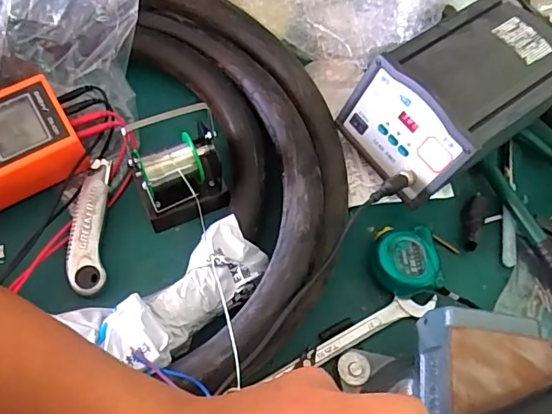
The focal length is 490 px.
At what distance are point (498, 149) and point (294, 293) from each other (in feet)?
1.034

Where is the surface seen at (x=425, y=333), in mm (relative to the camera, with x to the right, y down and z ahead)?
(123, 105, 421)

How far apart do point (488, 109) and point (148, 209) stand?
1.141 ft

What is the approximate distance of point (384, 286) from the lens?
512 millimetres

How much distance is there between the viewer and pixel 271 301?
0.416 meters

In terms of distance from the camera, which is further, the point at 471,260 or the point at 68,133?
the point at 471,260

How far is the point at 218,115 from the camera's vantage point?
546mm

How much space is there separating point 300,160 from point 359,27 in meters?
0.210

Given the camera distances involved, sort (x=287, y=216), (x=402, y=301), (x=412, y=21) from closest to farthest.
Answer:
(x=287, y=216), (x=402, y=301), (x=412, y=21)

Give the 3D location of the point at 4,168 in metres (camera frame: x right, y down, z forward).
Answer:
(-0.266, -0.038, 0.457)

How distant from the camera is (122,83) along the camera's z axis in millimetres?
560

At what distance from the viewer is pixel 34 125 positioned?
487 millimetres

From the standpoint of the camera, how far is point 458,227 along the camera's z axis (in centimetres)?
55.7

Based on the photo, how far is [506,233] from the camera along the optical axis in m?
0.547

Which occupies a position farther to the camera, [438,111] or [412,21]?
[412,21]

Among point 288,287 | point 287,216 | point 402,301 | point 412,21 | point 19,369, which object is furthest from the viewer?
point 412,21

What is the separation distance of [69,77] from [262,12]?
24.6 cm

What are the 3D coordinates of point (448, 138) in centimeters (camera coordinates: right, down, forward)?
(15.6, -6.3, 46.0)

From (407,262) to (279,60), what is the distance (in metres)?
0.264

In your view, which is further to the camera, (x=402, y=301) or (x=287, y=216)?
(x=402, y=301)

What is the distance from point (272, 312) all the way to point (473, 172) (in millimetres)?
315

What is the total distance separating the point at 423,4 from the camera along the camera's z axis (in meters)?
0.568

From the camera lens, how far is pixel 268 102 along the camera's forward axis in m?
0.539
